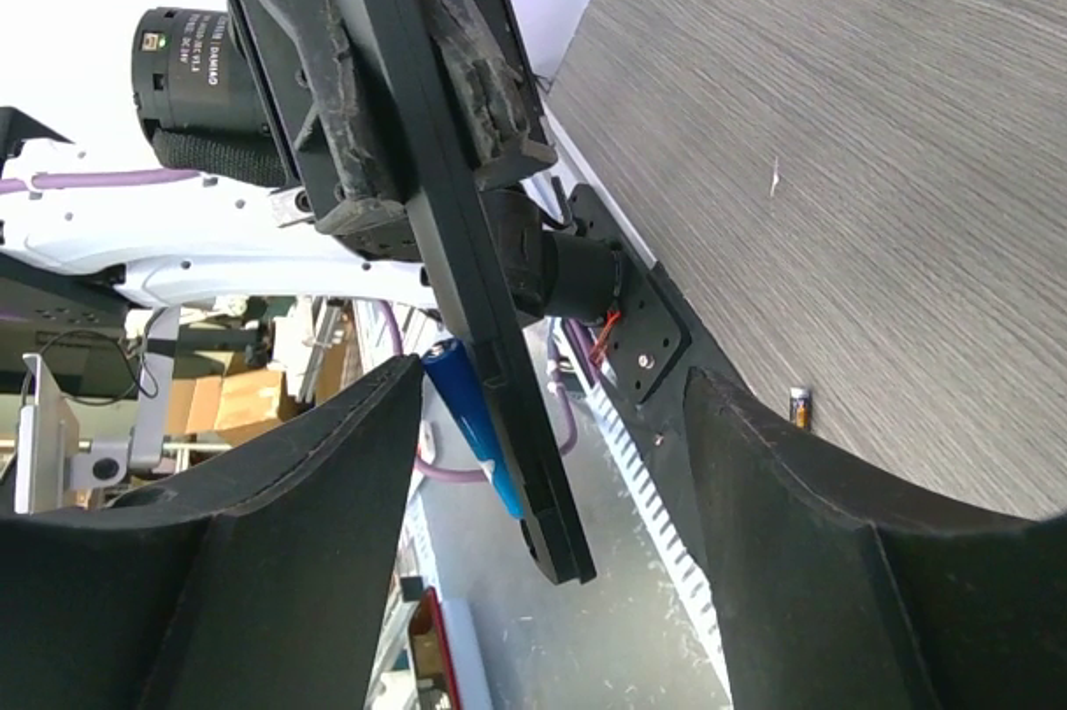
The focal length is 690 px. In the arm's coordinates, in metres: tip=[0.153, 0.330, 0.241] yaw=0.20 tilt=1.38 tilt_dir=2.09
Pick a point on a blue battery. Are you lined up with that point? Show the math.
Blue battery: at (478, 433)
Going straight down, the gripper lands at: (1063, 435)
Offset right in the picture ~ -0.001 m
Offset up in the picture ~ -0.014 m
Picture right, in the arm's axes = (cos(yaw), sin(yaw)) = (cos(0.20), sin(0.20)) = (0.980, 0.199)
Picture up, in the arm's axes = (-sin(yaw), cos(yaw)) = (-0.199, 0.980)
Move = offset right * picture right + offset up * picture up = -0.001 * (0.980, 0.199) + (-0.014) * (-0.199, 0.980) = (0.002, -0.014) m
Target = tip + move = (0.153, 0.330) + (0.002, -0.014) = (0.155, 0.316) m
Distance to move = sqrt(0.002**2 + (-0.014)**2) = 0.014 m
Lined up (within 0.02 m)? 0.014 < 0.02, so yes
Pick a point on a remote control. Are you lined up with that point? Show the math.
Remote control: at (439, 220)
Going straight down, the gripper lands at: (1063, 435)
Offset right in the picture ~ 0.028 m, ignoring height (the point only appears left of the landing spot because of the viewpoint)
Offset up in the picture ~ 0.016 m
Picture right, in the arm's axes = (cos(yaw), sin(yaw)) = (cos(0.20), sin(0.20)) = (0.980, 0.199)
Picture up, in the arm's axes = (-sin(yaw), cos(yaw)) = (-0.199, 0.980)
Move = offset right * picture right + offset up * picture up = 0.028 * (0.980, 0.199) + 0.016 * (-0.199, 0.980) = (0.024, 0.021) m
Target = tip + move = (0.153, 0.330) + (0.024, 0.021) = (0.177, 0.351) m
Distance to move = sqrt(0.024**2 + 0.021**2) = 0.032 m
Lined up (within 0.02 m)? 0.032 >= 0.02, so no
